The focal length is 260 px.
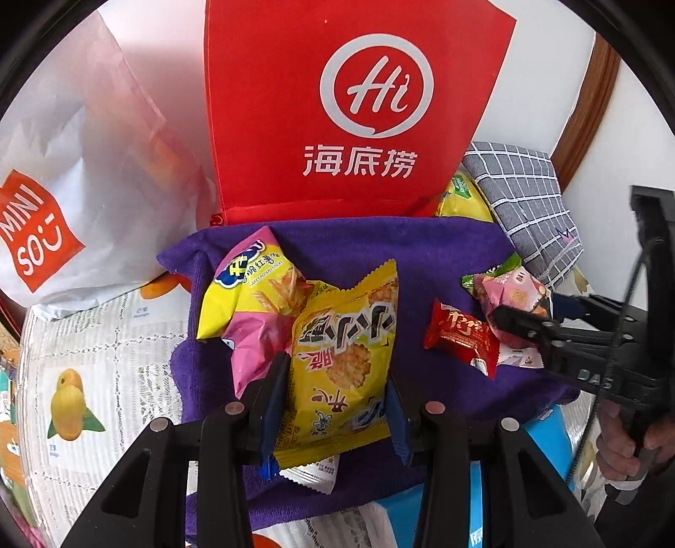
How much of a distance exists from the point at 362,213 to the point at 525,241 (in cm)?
21.0

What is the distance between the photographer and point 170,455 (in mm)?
54

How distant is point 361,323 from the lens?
0.100 meters

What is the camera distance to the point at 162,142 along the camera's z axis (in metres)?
0.138

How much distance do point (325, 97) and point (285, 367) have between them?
161 millimetres

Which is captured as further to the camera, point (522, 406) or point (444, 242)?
point (444, 242)

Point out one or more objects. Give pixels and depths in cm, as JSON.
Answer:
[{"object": "red bag", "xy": [355, 106], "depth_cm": 14.2}, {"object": "yellow cracker packet", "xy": [342, 363], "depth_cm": 9.7}, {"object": "purple towel", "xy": [422, 253], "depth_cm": 25.7}]

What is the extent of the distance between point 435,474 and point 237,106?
0.196 m

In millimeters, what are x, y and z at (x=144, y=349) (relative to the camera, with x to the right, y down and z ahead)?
(-149, 44, 161)

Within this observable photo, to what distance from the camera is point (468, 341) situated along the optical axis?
17.9 cm

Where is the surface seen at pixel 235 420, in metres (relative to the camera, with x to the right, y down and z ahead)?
(-0.030, 0.040, 0.070)

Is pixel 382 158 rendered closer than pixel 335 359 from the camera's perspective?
No

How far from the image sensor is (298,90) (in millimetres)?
124

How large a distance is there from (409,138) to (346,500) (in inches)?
9.81

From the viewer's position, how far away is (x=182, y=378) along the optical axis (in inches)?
5.21

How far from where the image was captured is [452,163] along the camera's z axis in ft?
0.684

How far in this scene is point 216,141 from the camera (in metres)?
0.138

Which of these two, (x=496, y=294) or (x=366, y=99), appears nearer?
(x=366, y=99)
